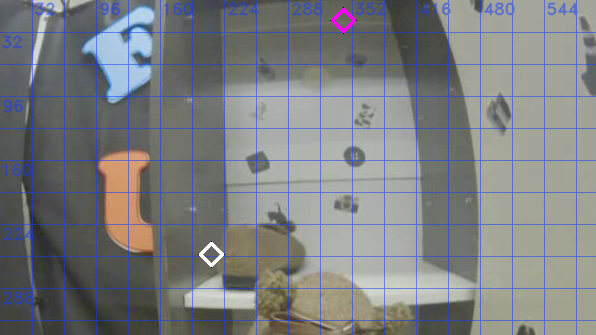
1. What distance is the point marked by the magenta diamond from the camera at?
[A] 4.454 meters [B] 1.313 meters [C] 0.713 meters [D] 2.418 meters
[C] 0.713 meters
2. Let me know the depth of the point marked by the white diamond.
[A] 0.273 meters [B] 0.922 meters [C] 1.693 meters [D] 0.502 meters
[D] 0.502 meters
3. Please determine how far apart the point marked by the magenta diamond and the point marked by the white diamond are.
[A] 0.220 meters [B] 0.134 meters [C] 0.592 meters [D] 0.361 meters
[C] 0.592 meters
